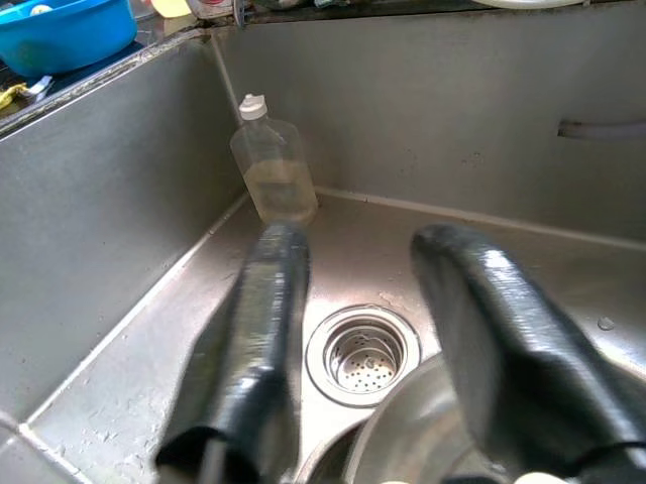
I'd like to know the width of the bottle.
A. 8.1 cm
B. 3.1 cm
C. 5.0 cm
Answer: A
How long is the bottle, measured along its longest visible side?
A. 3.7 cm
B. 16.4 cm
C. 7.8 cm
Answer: B
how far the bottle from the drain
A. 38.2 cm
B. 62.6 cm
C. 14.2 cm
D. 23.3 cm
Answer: D
